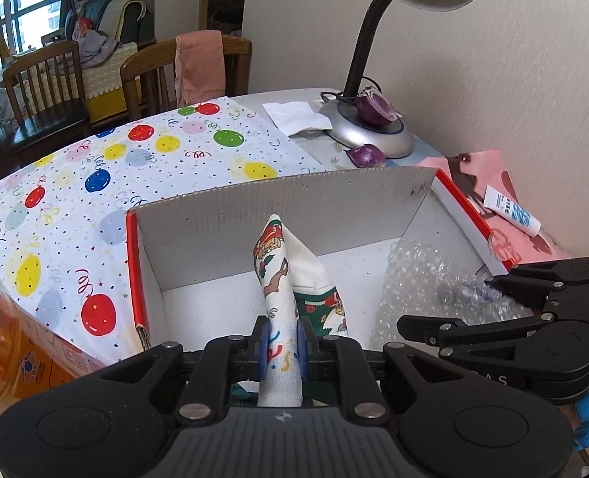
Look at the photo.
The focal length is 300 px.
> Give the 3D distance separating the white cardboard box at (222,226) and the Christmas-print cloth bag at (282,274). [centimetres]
Approx. 9.9 cm
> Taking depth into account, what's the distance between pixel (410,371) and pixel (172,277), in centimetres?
Approx. 22.1 cm
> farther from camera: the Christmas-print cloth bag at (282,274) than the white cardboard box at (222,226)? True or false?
False
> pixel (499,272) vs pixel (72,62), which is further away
Pixel (72,62)
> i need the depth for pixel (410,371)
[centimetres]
Approx. 7.5 cm
